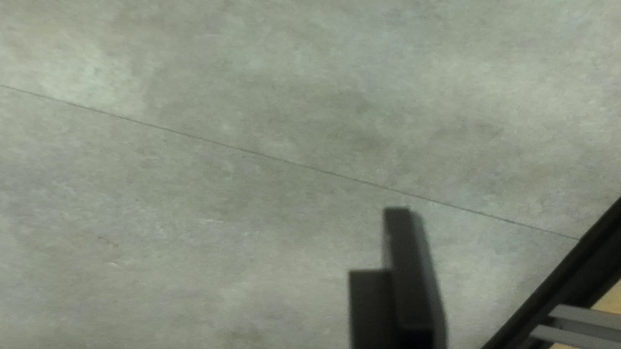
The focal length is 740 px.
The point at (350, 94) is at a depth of 30.2 cm.
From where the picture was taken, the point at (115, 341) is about 39.7 cm away.
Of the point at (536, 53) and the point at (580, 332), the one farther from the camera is the point at (580, 332).
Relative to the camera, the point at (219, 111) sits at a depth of 30.4 cm.
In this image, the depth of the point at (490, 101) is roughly 31.0 cm.
